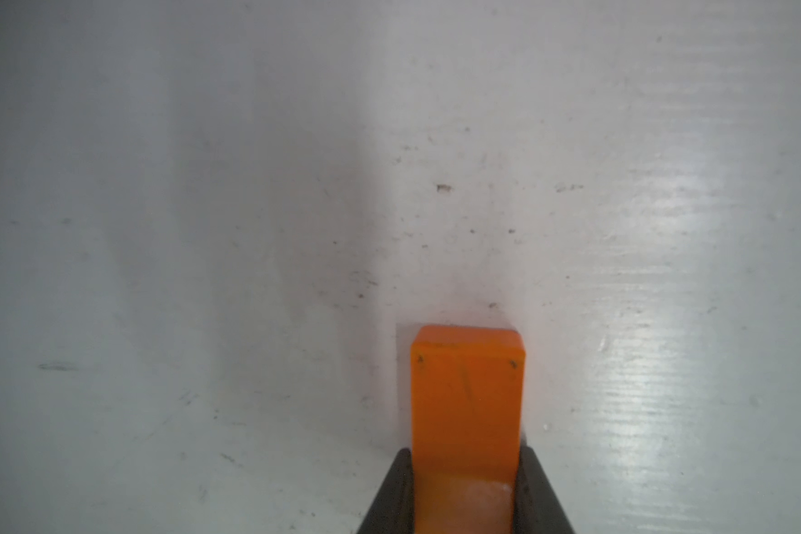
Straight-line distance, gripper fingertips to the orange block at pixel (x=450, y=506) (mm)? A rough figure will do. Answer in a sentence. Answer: From the end effector fingertips to the orange block it is 17 mm.
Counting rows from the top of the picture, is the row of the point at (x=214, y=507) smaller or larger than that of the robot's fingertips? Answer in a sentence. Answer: The row number is larger for the point at (x=214, y=507).
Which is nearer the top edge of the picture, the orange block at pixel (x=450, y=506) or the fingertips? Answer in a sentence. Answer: The fingertips are closer to the top edge than the orange block at pixel (x=450, y=506).
